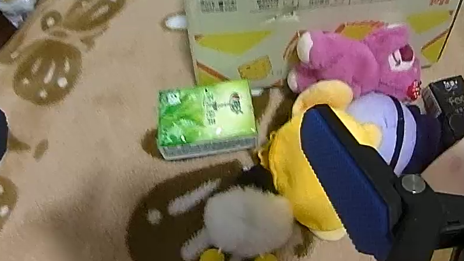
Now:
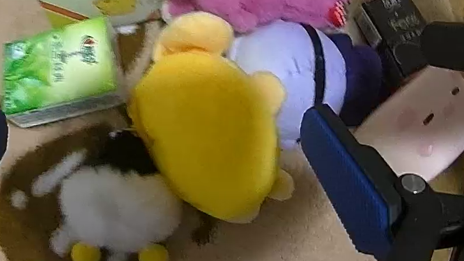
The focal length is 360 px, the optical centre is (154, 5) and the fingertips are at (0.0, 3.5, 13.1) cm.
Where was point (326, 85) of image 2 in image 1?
[403, 140]
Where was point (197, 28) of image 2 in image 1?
[333, 90]
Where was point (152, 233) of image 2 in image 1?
[272, 243]
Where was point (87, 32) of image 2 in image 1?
[234, 89]
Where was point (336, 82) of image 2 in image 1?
[409, 139]
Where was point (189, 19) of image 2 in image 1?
[327, 84]
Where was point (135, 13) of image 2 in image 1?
[266, 79]
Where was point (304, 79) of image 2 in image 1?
[390, 133]
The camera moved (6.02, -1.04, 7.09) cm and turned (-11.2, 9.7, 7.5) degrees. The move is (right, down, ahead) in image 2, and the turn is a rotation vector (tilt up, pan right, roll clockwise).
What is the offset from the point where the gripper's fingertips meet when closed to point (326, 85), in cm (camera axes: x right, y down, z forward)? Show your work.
Same point in image 1: (403, 140)
Lens distortion: too large to triangulate
Estimated depth ≈ 16.5 cm
Right of the camera ≈ 8.7 cm
Down from the camera ≈ 4.1 cm
Offset = (right, down, depth) - fingertips = (8.7, 4.1, 16.5) - (0.0, 3.5, 13.1) = (8.7, 0.6, 3.4) cm
Between the fingers? no
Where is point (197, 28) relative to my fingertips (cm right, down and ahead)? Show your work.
Same point in image 1: (333, 90)
Lens distortion: too large to triangulate
Estimated depth ≈ 14.8 cm
Right of the camera = (x - centre x) · depth / focal length = (197 - 154) · 14.8 / 360 = 1.8 cm
Down from the camera = (y - centre y) · depth / focal length = (28 - 5) · 14.8 / 360 = 0.9 cm
Offset = (right, down, depth) - fingertips = (1.8, 0.9, 14.8) - (0.0, 3.5, 13.1) = (1.8, -2.6, 1.7) cm
Between the fingers? no
